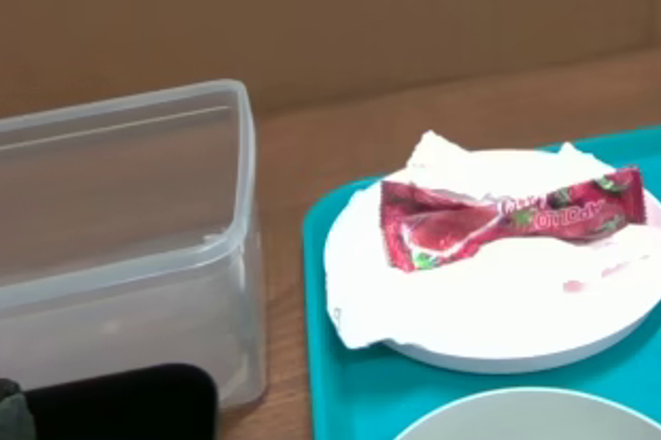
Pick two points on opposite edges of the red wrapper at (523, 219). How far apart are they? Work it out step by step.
Real size ≈ 13.4 cm
Opposite edges: (383, 227), (644, 213)
Apparent size = √((644 - 383)² + (227 - 213)²) = 261 px
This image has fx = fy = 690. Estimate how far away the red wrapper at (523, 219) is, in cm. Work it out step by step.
Distance = focal length × real size / apparent size = 690 × 13.4 / 261 = 35.4 cm
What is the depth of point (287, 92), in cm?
62.5
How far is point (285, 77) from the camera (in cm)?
61.8
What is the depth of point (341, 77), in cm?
62.3
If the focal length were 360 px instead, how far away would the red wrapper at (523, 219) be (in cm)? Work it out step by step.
Distance = focal length × real size / apparent size = 360 × 13.4 / 261 = 18.5 cm
